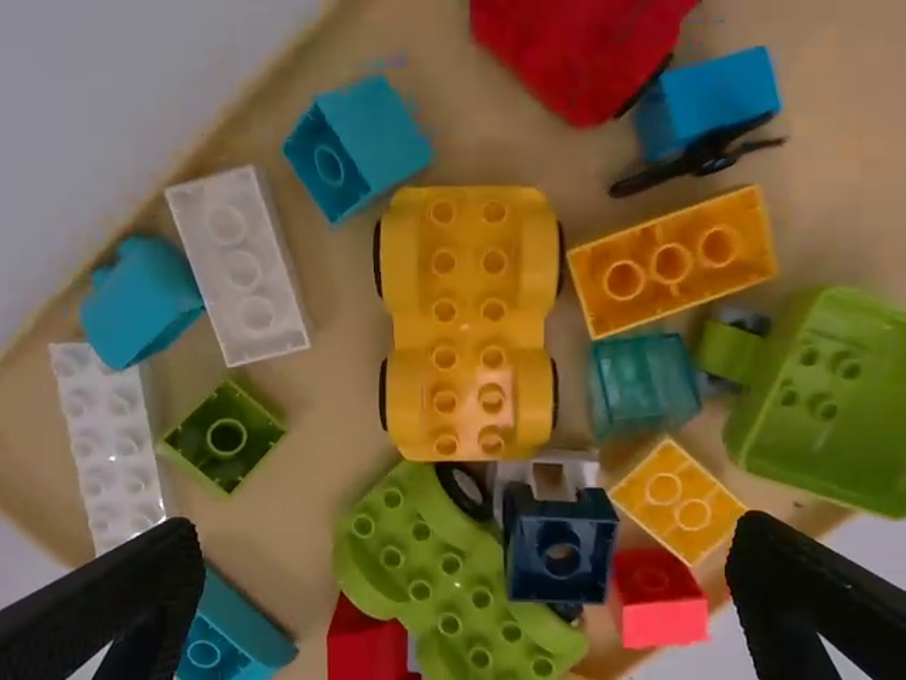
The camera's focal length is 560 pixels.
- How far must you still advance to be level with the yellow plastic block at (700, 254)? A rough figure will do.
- 11 cm
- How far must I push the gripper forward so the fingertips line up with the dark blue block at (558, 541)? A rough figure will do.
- 6 cm
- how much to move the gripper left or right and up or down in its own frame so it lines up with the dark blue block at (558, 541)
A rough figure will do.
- 3 cm right / 6 cm down
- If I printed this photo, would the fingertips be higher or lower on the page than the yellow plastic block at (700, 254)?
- lower
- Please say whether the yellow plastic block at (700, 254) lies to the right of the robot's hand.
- yep
